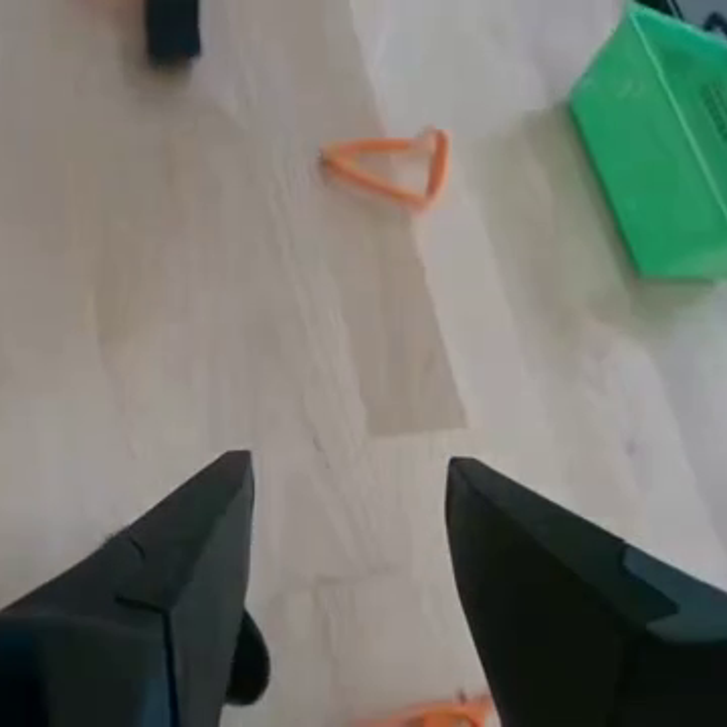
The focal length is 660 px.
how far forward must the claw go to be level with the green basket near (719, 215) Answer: 22.5 cm.
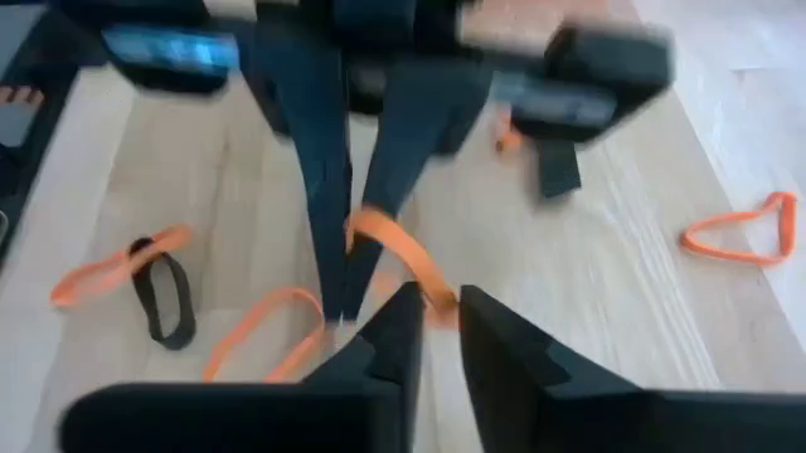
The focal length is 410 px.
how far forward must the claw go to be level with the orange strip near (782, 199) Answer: 13.7 cm.
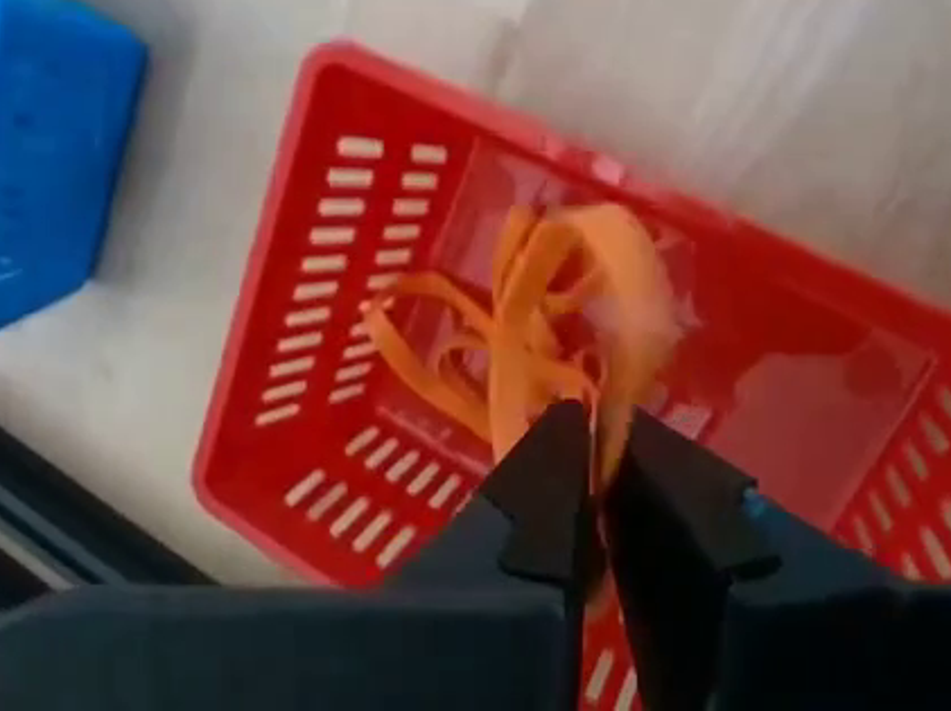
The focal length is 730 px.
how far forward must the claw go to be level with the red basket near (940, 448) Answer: 3.5 cm.
